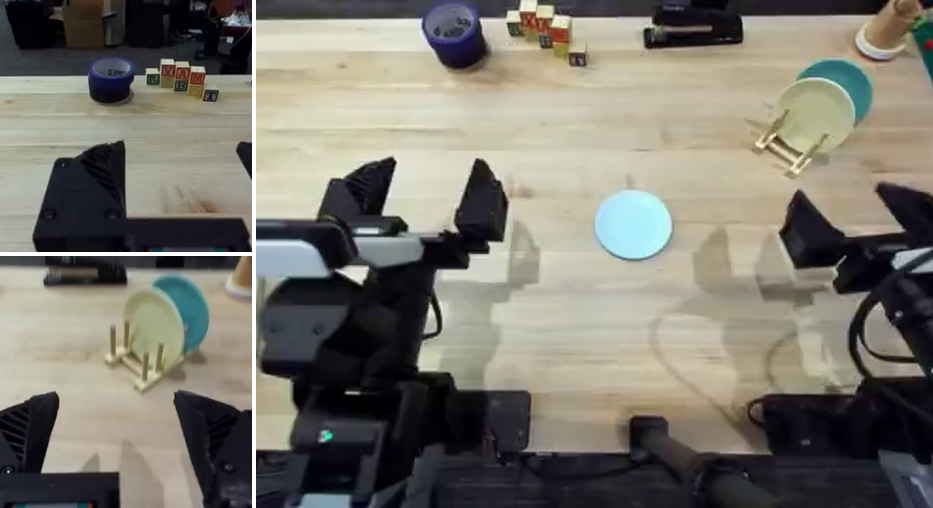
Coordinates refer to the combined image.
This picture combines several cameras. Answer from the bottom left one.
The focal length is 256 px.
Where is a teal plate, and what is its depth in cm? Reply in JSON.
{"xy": [189, 310], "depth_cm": 34.6}
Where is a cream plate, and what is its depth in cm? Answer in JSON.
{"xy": [154, 326], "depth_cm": 34.3}
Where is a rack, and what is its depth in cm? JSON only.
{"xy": [129, 354], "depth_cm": 40.1}
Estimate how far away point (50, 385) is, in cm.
37.6
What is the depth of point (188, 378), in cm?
37.6
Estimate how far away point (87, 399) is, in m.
0.357
